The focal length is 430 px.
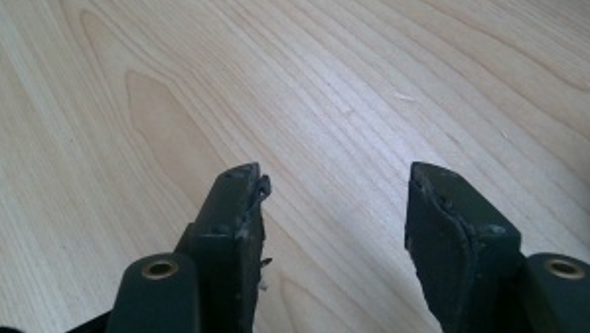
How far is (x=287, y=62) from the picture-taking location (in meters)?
0.19

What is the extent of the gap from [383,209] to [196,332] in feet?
0.35

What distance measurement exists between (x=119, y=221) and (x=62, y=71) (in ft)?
0.32

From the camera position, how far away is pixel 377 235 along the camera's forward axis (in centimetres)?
14.9

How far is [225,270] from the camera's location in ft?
0.24

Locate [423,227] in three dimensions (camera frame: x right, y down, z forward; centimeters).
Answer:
(2.7, 1.3, 9.0)

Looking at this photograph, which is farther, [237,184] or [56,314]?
[56,314]

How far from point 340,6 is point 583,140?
0.11m

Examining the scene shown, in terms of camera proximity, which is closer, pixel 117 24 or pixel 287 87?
pixel 287 87

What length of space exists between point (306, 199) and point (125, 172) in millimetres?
81

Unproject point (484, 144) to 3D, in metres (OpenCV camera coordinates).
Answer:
(0.069, -0.008, 0.155)

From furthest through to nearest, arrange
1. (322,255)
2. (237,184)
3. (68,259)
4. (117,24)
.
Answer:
(117,24)
(68,259)
(322,255)
(237,184)

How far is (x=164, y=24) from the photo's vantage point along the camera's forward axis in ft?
0.71

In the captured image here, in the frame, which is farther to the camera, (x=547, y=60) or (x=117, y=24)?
(x=117, y=24)

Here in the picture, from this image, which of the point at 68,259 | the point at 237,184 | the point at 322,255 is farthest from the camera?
the point at 68,259

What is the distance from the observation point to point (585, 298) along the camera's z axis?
6.0 centimetres

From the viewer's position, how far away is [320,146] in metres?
0.17

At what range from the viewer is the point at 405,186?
0.15m

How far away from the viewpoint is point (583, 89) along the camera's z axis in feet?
0.51

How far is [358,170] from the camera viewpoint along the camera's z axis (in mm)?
161

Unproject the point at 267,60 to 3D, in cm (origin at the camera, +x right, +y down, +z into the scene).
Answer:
(-1.2, -4.8, 19.3)

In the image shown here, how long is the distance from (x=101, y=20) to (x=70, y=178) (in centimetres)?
9.2
